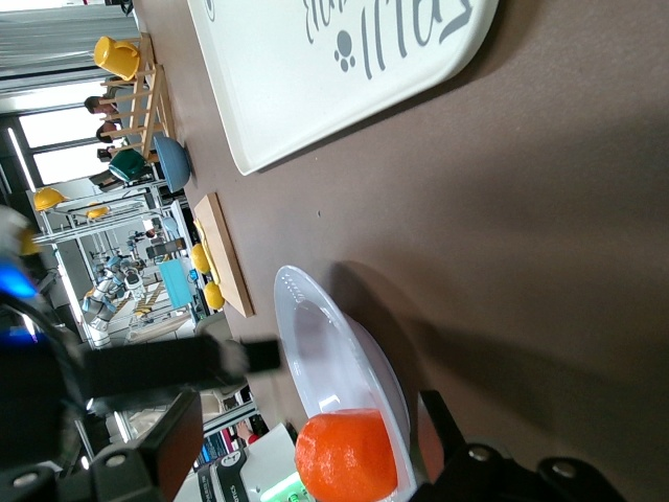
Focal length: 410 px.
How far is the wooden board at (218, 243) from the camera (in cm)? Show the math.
True size ≈ 24.3 cm
Edges: (203, 197), (242, 314)
Size in pixels = sqrt((242 - 203)^2 + (314 - 197)^2) = 123 px
Distance = focal length * true size / size in pixels = 410 * 24.3 / 123 = 81.0 cm
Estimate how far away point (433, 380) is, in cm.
23.3
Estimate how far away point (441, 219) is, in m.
0.183
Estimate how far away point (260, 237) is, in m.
0.516
